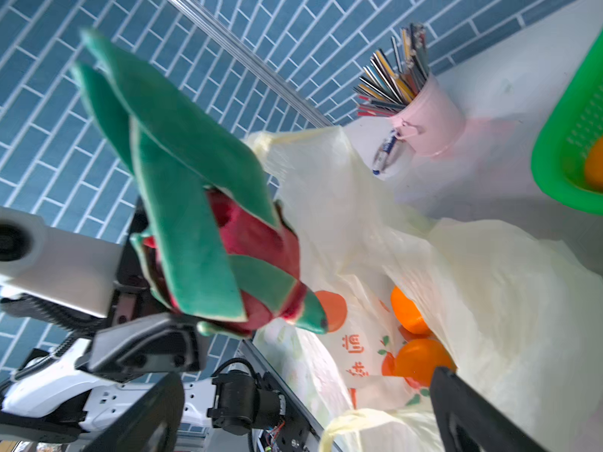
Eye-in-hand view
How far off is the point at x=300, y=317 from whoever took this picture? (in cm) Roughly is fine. 17
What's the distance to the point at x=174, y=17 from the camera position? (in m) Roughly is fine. 0.71
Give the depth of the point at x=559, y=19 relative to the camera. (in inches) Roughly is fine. 16
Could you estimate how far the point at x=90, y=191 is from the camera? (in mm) 611
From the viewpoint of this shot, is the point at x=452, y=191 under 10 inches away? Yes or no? no
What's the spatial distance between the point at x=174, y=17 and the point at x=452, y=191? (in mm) 807
